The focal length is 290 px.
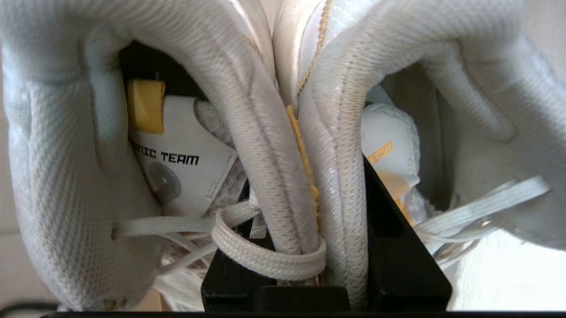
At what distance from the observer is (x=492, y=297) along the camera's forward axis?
0.451 metres

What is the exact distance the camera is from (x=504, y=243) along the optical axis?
1.431ft

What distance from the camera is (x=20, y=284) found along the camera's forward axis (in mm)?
666

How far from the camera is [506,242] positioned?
43.6 cm

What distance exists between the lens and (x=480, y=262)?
0.445 meters

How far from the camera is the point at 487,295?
45.2 centimetres

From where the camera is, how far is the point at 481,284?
0.452 metres

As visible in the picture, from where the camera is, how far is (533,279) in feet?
1.439

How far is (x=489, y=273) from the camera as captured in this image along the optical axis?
1.469 ft
